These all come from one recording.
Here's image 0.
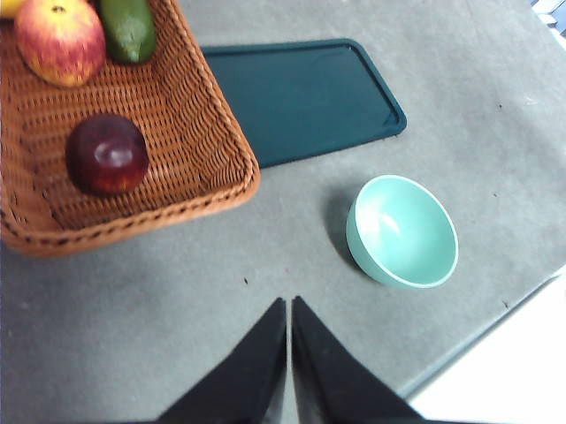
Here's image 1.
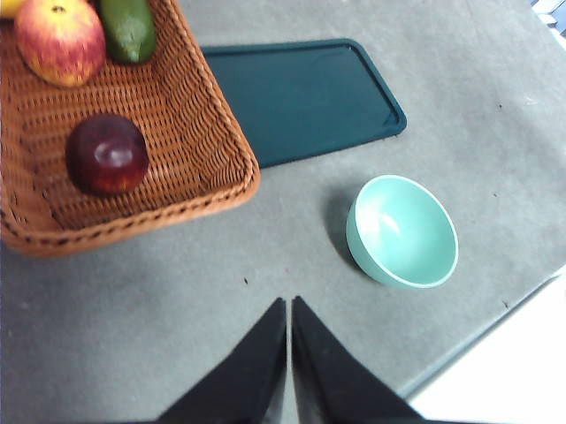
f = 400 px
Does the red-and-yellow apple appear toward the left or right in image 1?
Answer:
left
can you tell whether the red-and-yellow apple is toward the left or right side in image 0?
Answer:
left
